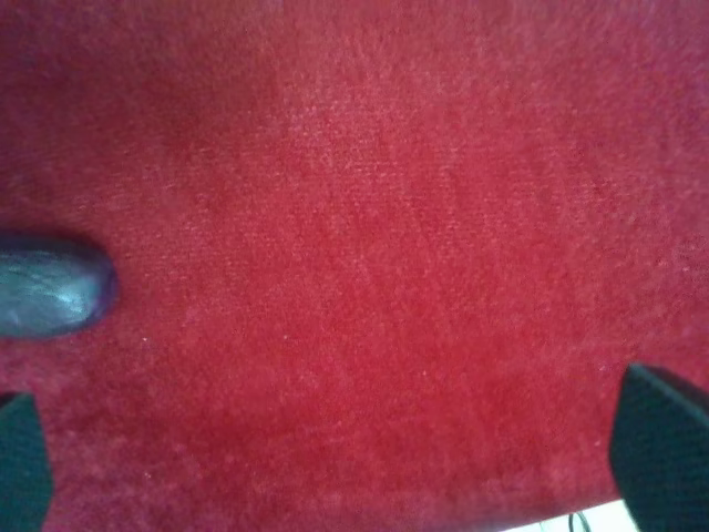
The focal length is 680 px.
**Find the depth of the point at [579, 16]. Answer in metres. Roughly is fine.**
about 0.27m

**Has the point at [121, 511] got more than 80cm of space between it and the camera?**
no

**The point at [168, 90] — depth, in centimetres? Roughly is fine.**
about 29cm

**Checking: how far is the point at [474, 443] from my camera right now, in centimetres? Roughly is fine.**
about 34cm

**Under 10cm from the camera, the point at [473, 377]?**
no

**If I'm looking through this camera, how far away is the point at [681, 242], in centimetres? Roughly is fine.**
about 30cm

